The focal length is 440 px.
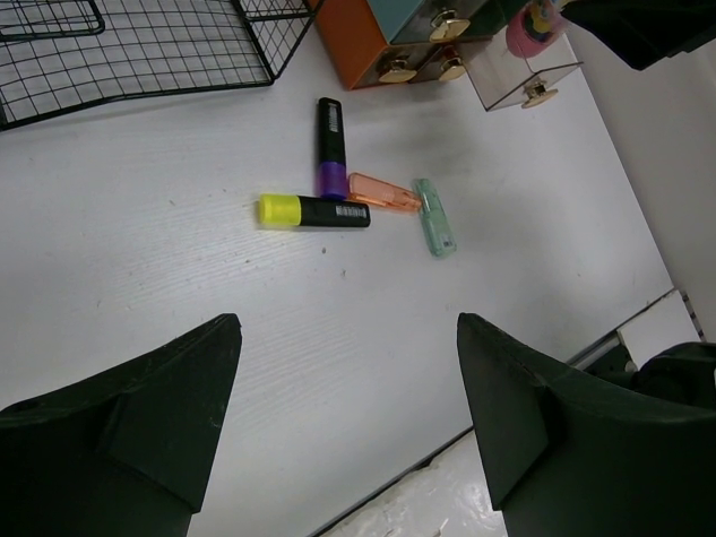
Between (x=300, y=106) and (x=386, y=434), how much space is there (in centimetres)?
31.3

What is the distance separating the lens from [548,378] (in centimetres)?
8.6

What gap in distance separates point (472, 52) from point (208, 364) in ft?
1.350

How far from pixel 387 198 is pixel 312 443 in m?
0.233

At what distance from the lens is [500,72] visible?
1.342ft

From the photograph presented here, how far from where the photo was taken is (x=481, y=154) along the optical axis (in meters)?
0.538

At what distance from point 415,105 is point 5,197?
0.391 m

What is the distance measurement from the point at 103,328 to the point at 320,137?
0.803 ft

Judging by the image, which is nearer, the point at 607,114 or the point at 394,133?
the point at 394,133

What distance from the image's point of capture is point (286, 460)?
1.103 feet

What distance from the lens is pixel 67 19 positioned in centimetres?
34.1

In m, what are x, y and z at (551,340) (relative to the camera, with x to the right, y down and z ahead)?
(0.227, 0.085, 0.515)

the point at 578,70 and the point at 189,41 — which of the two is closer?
the point at 189,41

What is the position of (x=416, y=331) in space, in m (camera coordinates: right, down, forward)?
(0.057, 0.061, 0.425)

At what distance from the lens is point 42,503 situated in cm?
6.1

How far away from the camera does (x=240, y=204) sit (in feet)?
1.219

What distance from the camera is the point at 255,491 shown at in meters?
0.320

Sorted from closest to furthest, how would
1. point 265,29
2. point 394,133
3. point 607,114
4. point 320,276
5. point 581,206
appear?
point 320,276 → point 265,29 → point 394,133 → point 581,206 → point 607,114

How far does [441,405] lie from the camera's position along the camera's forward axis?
41.8 cm

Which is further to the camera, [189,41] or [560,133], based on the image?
[560,133]

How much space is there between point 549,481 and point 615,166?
74.2 centimetres

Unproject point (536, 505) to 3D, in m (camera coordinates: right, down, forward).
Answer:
(0.033, 0.044, 0.081)

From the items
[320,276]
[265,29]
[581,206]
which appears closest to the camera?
[320,276]
